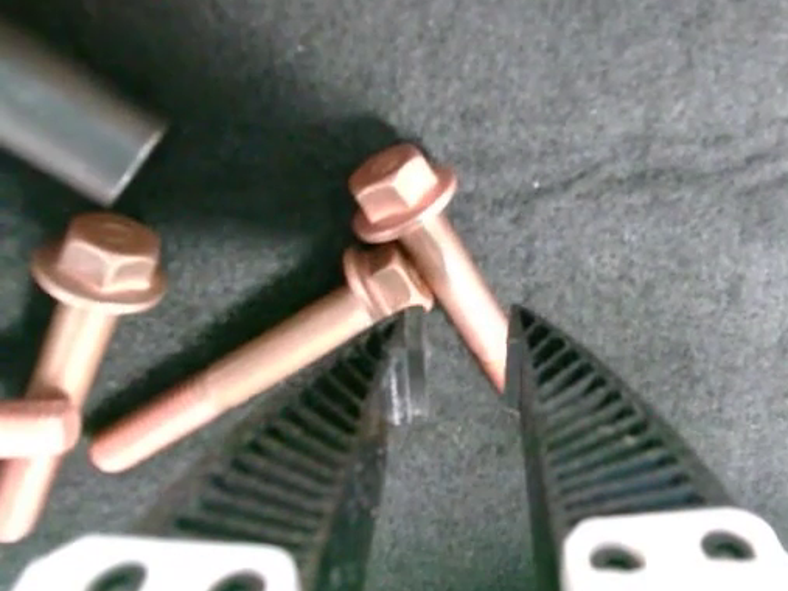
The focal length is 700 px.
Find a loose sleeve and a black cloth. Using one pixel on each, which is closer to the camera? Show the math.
Loose sleeve: at (70, 128), depth ≈ 11.9 cm
Black cloth: at (777, 104), depth ≈ 15.8 cm
Comparison: 11.9 < 15.8
Answer: loose sleeve
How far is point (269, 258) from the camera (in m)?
0.151
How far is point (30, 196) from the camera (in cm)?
13.6
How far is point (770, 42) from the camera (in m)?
0.152
